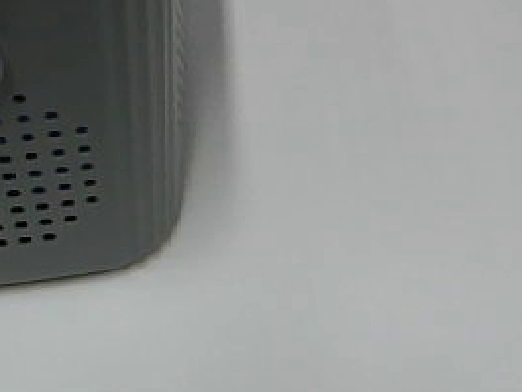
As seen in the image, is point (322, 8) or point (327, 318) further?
point (322, 8)

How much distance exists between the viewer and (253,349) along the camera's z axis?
1.381ft

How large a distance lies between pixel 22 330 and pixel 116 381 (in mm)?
51

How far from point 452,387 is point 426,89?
19.0cm

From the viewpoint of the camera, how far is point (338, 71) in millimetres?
548

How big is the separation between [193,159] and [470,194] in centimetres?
14.1

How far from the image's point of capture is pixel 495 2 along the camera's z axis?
1.944 feet

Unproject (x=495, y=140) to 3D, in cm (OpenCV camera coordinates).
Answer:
(12.3, -2.9, 51.2)

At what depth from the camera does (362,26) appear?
575mm

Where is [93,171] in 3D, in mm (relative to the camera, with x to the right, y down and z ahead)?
(-68, -10, 390)

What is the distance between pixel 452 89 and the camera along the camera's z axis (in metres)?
0.539

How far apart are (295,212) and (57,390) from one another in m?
0.145

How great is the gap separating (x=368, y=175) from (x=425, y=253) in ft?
0.185

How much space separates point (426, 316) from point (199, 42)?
8.71 inches

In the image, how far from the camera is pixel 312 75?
0.545 meters

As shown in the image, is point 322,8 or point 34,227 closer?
point 34,227

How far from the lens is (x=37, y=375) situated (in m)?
0.410

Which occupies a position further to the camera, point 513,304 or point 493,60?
point 493,60

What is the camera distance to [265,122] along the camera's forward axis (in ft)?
1.701

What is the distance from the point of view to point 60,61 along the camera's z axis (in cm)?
34.2

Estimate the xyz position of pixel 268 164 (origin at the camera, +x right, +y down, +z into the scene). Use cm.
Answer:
(0.3, -1.7, 49.8)
